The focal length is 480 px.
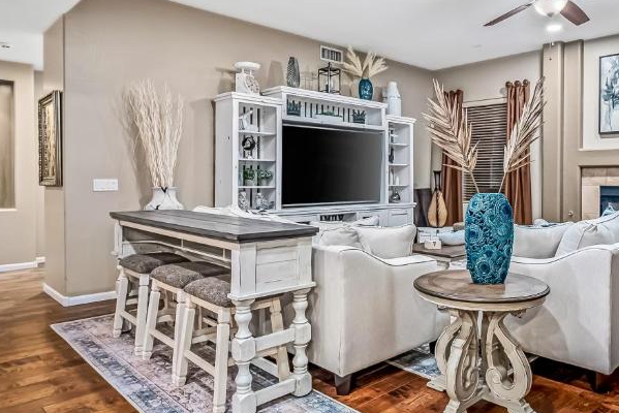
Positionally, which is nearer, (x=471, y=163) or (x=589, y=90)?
(x=471, y=163)

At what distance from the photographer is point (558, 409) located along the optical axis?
221cm

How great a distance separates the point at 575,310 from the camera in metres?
2.35

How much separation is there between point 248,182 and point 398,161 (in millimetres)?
2429

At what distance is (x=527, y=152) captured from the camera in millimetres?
2039

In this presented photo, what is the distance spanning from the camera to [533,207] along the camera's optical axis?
237 inches

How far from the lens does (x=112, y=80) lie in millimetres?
4539

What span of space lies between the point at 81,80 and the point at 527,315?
4.02 meters

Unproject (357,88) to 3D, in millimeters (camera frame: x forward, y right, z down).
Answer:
(6209, 649, -1573)

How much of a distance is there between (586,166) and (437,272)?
4148 millimetres

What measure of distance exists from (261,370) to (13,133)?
521 centimetres

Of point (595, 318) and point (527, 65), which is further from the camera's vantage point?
point (527, 65)

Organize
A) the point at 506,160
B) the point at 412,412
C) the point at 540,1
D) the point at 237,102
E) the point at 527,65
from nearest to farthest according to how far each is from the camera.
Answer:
the point at 506,160 < the point at 412,412 < the point at 540,1 < the point at 237,102 < the point at 527,65

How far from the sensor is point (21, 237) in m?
6.39

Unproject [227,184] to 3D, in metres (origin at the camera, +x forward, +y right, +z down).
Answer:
(4.83, -0.75, -0.23)

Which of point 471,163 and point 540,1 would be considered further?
point 540,1

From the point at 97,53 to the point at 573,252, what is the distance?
13.6 ft

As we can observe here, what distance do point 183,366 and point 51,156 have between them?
9.43 ft

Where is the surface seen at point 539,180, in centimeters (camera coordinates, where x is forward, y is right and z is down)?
(593, 305, -34)

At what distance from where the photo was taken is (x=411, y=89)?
706 centimetres

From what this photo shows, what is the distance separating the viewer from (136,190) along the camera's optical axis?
4.73 m

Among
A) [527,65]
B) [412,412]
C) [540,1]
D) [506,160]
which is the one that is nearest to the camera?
[506,160]

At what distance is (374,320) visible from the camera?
8.33 ft
